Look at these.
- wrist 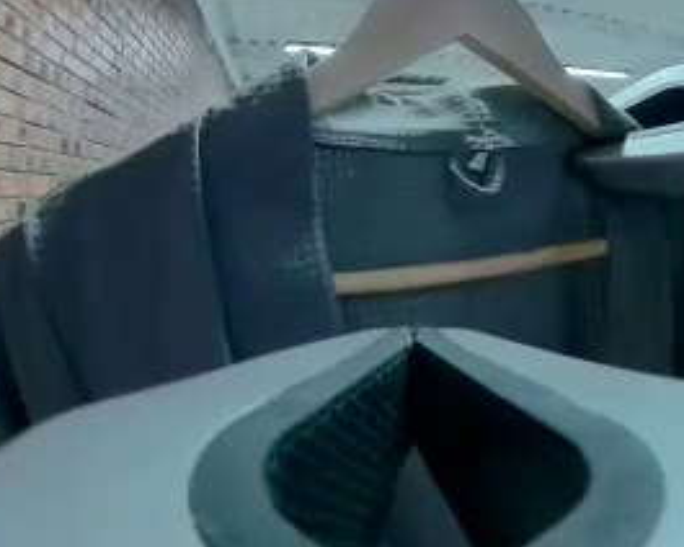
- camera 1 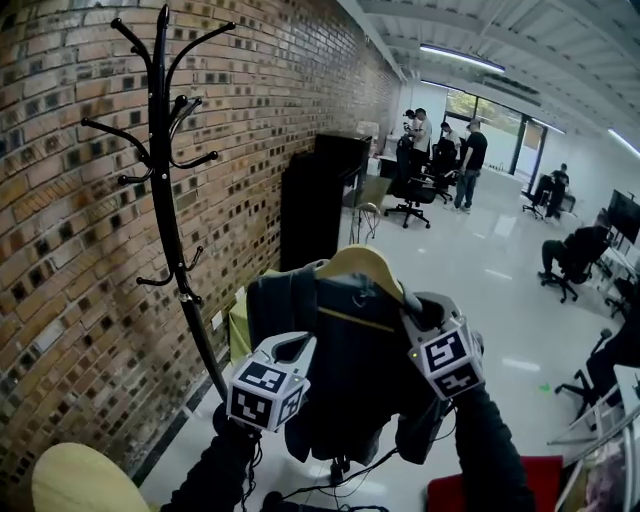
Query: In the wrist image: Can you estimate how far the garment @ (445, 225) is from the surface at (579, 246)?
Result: Between the surface at (579, 246) and the garment @ (445, 225), the distance is 0.081m.
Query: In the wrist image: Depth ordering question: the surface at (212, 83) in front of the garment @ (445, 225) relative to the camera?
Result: no
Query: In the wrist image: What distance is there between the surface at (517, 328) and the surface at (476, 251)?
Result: The distance of the surface at (517, 328) from the surface at (476, 251) is about 0.048m.
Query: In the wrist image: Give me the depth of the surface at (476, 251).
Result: The surface at (476, 251) sits 0.186m from the camera.
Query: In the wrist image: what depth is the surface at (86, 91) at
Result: The depth of the surface at (86, 91) is 1.134m.
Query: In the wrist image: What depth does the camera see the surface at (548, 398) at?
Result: The surface at (548, 398) appears at a camera distance of 0.076m.
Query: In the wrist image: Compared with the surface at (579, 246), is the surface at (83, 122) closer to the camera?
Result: no
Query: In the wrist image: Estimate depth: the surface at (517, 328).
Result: The range from the camera to the surface at (517, 328) is 0.195m.
